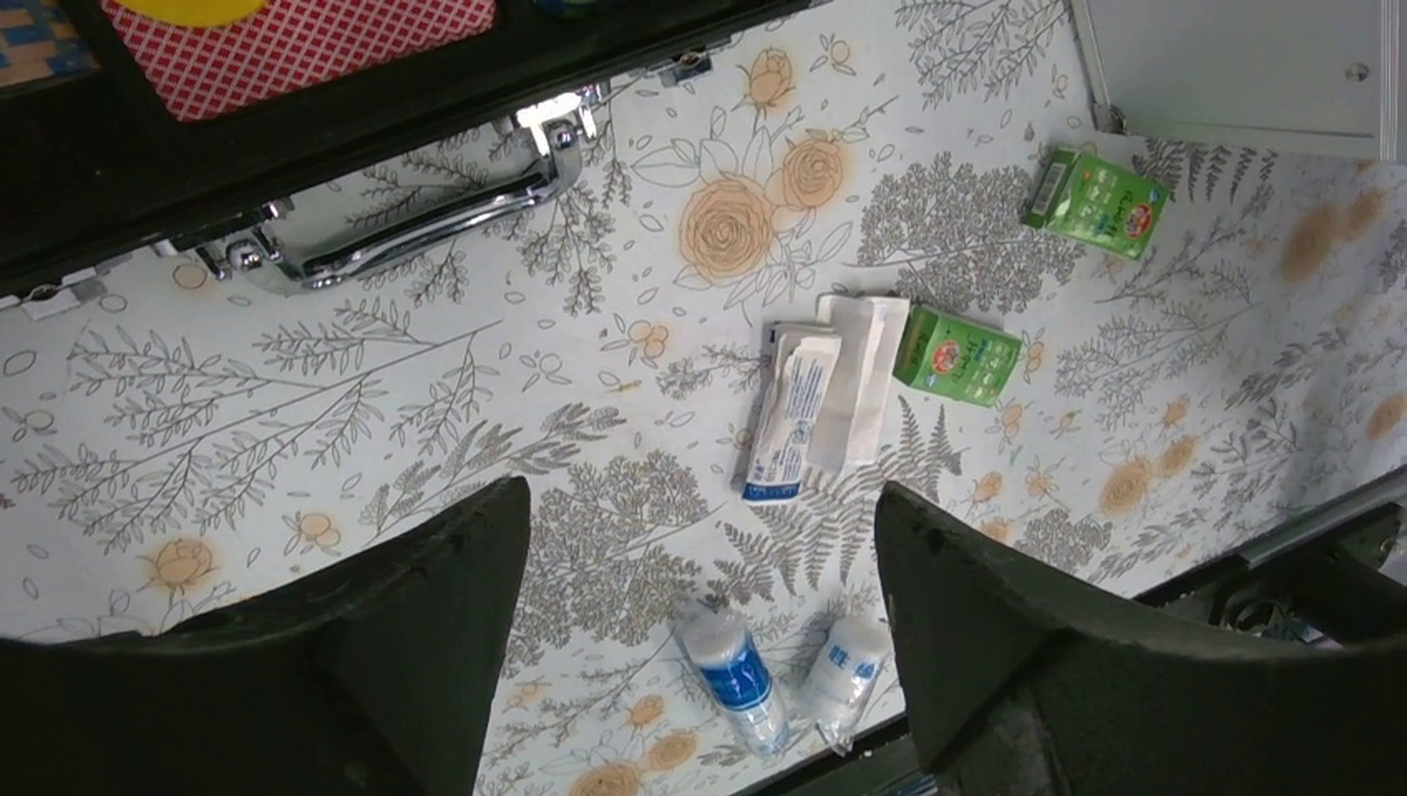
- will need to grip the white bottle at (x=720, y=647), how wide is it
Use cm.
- About 2.8 centimeters
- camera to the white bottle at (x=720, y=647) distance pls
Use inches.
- About 13.0 inches
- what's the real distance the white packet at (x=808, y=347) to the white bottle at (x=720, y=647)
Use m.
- About 0.145 meters
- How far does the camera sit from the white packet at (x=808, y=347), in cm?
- About 29.7 centimeters
